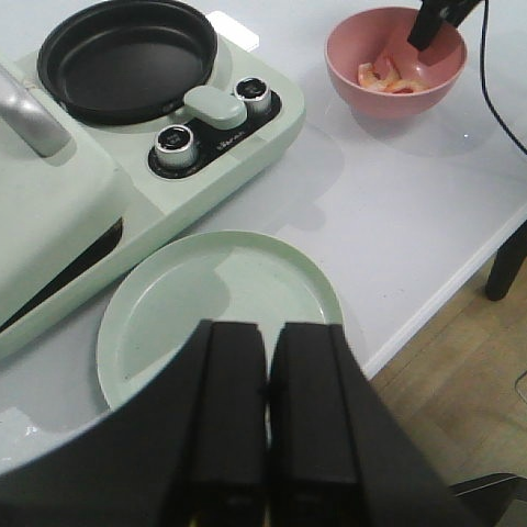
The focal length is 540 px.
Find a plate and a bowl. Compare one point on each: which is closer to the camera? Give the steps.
Plate: at (228, 275), depth ≈ 44.3 cm
Bowl: at (374, 32), depth ≈ 56.1 cm
Depths: 44.3 < 56.1
Closer to the camera: plate
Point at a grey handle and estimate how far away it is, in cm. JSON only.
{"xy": [11, 99], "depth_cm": 34.5}
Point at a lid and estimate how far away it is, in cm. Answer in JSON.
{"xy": [9, 214], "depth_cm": 35.4}
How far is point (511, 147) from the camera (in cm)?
51.6
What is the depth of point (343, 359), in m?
0.10
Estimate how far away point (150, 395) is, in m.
0.08
